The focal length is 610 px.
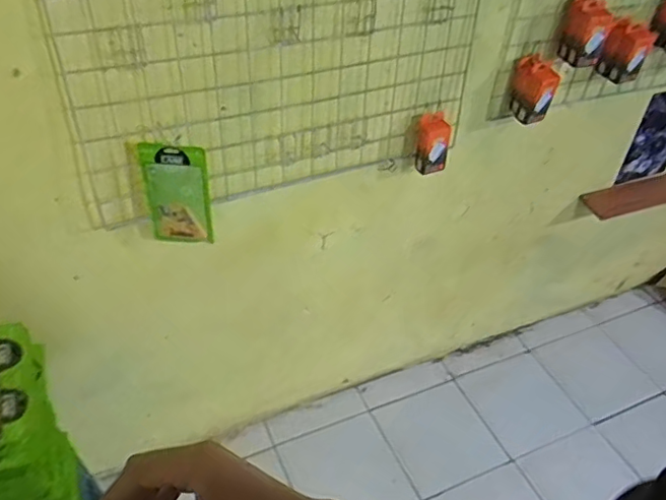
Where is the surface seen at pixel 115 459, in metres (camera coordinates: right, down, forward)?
(-0.521, 0.502, 1.461)

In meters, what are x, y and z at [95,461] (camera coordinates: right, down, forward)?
(-0.560, 0.500, 1.442)

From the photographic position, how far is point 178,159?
39.59 inches

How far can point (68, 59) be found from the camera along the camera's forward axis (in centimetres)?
90.1

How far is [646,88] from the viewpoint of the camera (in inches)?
58.30

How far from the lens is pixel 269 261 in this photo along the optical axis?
142.4 centimetres

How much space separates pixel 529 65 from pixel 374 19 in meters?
0.391

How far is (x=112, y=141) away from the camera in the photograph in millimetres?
1007

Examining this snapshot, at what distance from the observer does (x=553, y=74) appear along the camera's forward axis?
1280 mm

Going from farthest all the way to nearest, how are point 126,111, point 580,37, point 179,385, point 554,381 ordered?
point 554,381
point 179,385
point 580,37
point 126,111

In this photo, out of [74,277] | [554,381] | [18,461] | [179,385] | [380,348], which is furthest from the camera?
[554,381]

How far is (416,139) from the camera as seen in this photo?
1.256 meters

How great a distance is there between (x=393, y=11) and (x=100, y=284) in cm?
75.1

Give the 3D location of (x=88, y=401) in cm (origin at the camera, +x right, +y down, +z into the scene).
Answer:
(-54.3, 33.7, 135.7)

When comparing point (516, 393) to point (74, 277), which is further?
point (516, 393)

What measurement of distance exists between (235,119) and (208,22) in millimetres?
180

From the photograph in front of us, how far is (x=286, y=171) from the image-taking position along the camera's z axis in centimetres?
118.7

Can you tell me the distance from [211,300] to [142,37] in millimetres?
665

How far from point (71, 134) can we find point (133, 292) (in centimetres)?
39.5

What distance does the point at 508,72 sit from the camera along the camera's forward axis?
129.0 cm

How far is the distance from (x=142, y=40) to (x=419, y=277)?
1030 mm

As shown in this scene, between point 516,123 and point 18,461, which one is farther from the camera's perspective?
point 516,123
